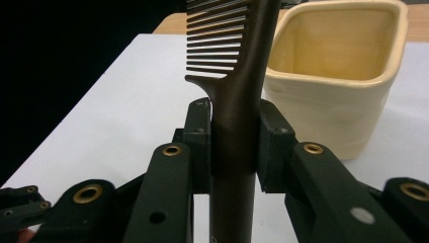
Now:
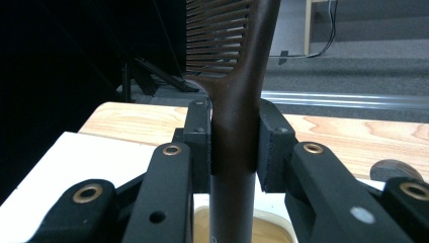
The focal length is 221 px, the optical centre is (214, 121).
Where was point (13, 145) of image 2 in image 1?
[84, 70]
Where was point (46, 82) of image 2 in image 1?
[109, 17]
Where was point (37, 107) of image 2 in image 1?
[102, 40]
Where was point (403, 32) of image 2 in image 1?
out of view
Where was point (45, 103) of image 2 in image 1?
[107, 37]
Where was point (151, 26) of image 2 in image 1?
out of view
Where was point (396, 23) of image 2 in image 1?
out of view
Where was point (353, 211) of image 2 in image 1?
on the gripper
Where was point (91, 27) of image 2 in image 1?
out of view
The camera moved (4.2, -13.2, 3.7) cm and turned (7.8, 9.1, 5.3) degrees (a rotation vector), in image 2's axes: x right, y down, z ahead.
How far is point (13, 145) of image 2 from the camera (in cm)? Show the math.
Same point in image 1: (84, 70)
Lens distortion: small
Without the rotation = (84, 70) rotated by (-7.8, -9.1, -5.3) degrees = (31, 112)
Shift in y = 112 − 145 = -33 px
Pixels from centre = 112 − 121 = -9 px
Depth = (focal length × move down − pixels from centre × move ahead) / shift = (221 × (-13.2) − (-9) × 3.7) / (-33) = (-2917.2 − (-33.3)) / (-33) = -2883.9 / (-33) = 87.4 cm
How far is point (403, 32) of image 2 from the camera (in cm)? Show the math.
Same point in image 1: out of view, so can't triangulate
Estimated depth ≈ 123.5 cm
